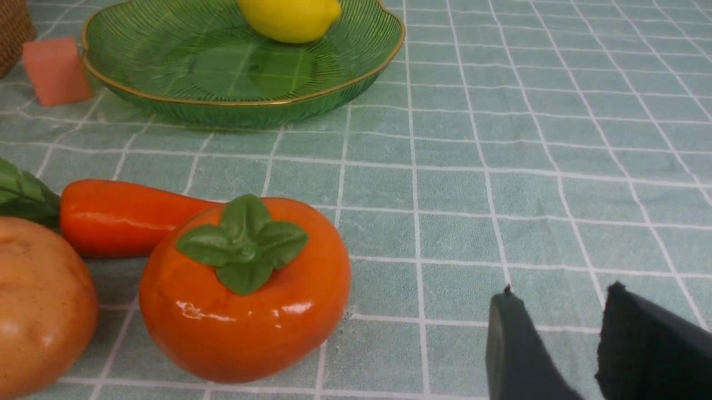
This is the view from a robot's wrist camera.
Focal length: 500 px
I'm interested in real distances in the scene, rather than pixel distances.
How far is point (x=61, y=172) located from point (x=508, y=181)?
Approx. 29.1 centimeters
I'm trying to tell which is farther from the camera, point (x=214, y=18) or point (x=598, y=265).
Point (x=214, y=18)
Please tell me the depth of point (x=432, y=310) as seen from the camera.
Approx. 26.0 centimeters
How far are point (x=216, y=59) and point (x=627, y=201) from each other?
Approx. 34.2 centimeters
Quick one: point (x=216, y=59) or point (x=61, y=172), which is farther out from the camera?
Point (x=216, y=59)
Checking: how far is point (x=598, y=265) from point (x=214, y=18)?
Approx. 39.8 centimeters
